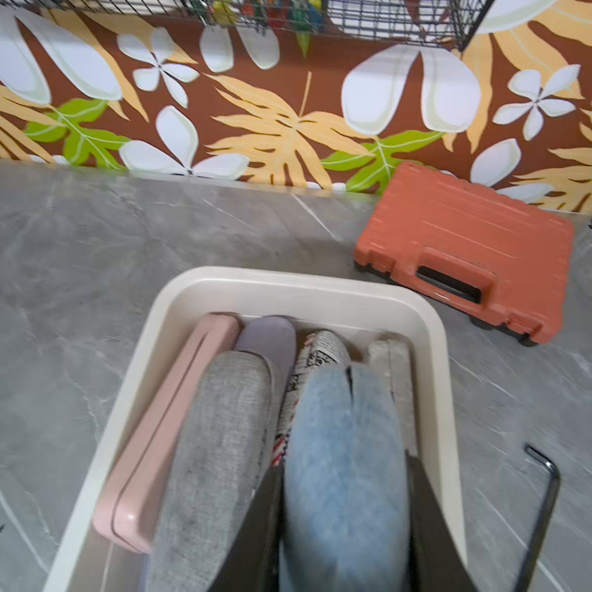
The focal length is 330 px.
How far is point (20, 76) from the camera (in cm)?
47.9
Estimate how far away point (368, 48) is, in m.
0.406
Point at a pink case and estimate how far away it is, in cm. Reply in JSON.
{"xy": [128, 504], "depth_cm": 19.1}
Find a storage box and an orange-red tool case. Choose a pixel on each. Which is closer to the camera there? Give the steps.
Storage box: at (365, 311), depth ≈ 28.4 cm
Orange-red tool case: at (454, 241), depth ≈ 44.8 cm
Comparison: 28.4 < 44.8
Answer: storage box
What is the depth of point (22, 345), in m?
0.423
